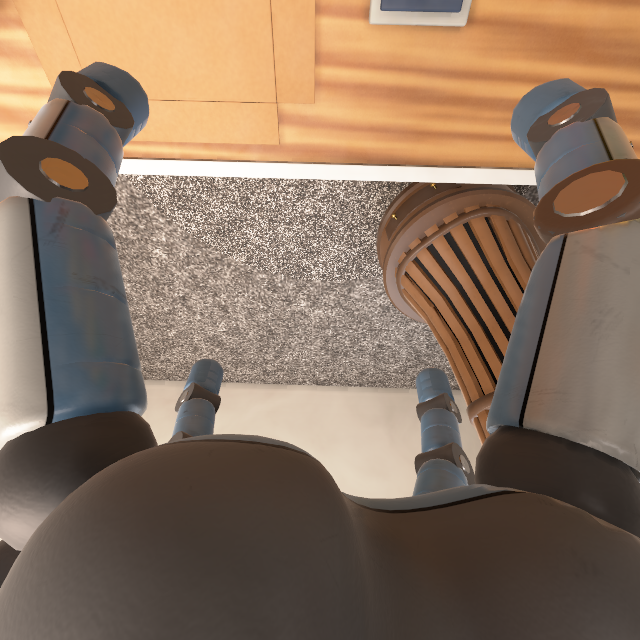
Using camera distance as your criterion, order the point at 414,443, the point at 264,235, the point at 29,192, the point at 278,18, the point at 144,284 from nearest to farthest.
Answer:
the point at 29,192
the point at 278,18
the point at 264,235
the point at 144,284
the point at 414,443

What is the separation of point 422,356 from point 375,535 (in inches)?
79.79

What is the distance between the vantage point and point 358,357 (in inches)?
78.07

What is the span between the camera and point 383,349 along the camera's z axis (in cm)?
192.7

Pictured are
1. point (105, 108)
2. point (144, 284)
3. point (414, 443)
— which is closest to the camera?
point (105, 108)

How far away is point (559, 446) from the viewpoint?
0.159ft

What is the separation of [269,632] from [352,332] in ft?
5.98

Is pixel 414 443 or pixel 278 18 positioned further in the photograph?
pixel 414 443

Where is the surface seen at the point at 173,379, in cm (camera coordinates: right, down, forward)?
(-101.6, 41.3, 219.1)

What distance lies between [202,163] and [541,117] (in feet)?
1.37

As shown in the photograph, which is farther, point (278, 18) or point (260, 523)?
point (278, 18)

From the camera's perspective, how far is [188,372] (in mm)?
2134

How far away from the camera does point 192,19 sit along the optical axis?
0.33 metres

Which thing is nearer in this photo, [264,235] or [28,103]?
[28,103]

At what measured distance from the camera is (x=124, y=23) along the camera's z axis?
1.088 feet

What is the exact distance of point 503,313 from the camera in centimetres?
96.3

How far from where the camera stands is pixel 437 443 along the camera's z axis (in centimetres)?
16.5

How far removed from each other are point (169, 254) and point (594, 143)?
5.459 ft

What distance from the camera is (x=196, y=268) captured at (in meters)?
1.57

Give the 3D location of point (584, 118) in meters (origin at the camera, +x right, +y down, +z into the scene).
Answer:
(0.072, -0.055, 0.086)

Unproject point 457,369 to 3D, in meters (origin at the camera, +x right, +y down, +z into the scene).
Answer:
(0.444, 0.160, 1.020)

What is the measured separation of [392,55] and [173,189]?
3.960ft

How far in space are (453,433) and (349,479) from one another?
5.796ft
